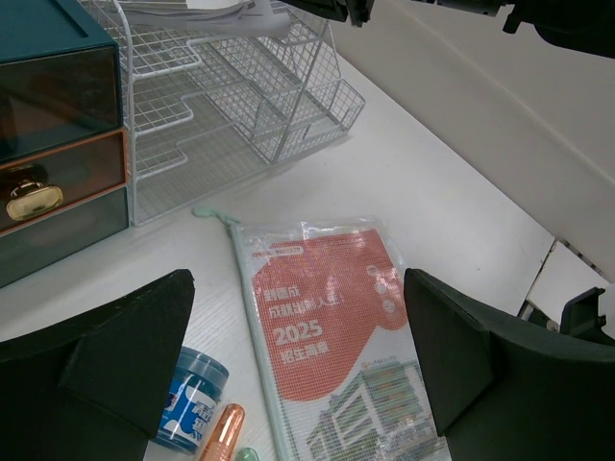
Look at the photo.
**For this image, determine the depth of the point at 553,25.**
256 mm

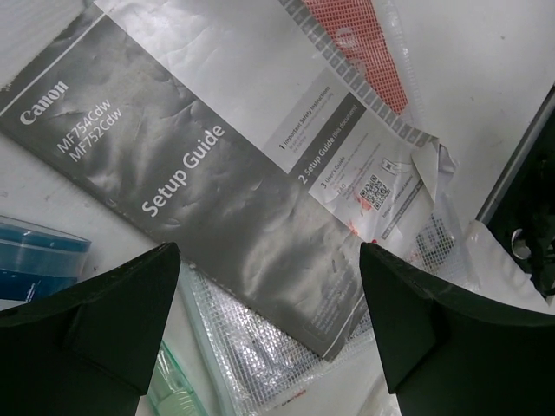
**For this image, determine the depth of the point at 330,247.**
252 mm

